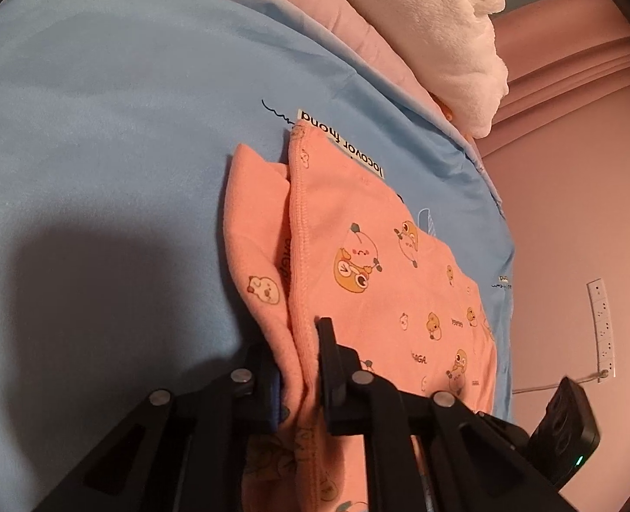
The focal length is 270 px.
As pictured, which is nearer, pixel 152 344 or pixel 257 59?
pixel 152 344

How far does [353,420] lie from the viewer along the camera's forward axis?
0.065 m

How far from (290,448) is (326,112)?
23.5 centimetres

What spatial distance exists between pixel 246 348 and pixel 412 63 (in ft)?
1.278

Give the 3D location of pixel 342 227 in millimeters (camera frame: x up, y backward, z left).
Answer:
(17, -155, -16)

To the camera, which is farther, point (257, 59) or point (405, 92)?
point (405, 92)

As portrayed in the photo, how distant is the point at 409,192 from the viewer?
0.938 feet

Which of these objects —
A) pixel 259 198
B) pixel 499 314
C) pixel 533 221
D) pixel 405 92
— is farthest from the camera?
pixel 533 221

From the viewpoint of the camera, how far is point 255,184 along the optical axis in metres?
0.122

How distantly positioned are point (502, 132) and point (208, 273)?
155.3 centimetres

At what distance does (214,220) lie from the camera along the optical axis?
111 millimetres

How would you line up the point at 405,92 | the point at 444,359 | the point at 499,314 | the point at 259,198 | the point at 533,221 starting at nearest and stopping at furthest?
the point at 259,198
the point at 444,359
the point at 405,92
the point at 499,314
the point at 533,221

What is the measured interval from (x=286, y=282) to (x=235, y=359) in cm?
3.9

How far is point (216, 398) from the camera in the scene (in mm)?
64

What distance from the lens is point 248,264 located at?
0.103 metres

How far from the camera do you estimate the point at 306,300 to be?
0.348 ft

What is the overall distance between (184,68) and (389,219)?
0.181 meters

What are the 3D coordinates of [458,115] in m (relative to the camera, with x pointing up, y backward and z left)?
(0.246, -0.373, -0.255)

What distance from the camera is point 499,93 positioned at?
1.073 ft

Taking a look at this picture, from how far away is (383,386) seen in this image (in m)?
0.072

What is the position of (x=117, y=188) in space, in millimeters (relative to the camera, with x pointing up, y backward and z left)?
(27, -81, 77)

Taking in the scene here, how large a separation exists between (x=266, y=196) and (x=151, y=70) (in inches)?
4.13

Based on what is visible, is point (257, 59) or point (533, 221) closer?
point (257, 59)
